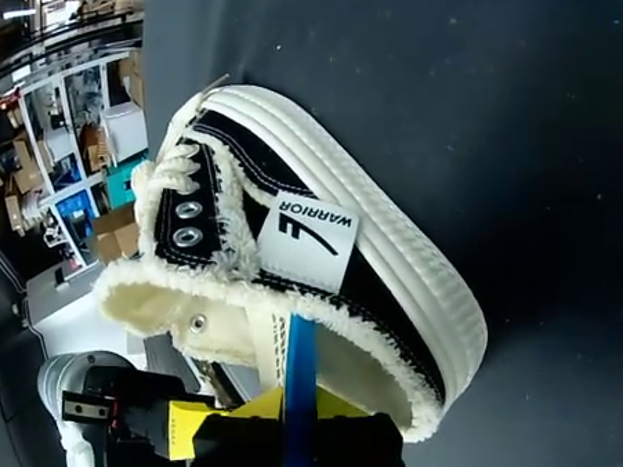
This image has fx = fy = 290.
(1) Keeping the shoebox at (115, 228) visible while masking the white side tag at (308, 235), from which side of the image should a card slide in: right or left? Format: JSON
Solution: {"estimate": "right"}
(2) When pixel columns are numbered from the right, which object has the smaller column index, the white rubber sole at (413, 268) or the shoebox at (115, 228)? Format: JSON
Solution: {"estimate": "the white rubber sole"}
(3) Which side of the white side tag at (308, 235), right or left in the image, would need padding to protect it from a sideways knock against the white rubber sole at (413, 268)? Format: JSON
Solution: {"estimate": "right"}
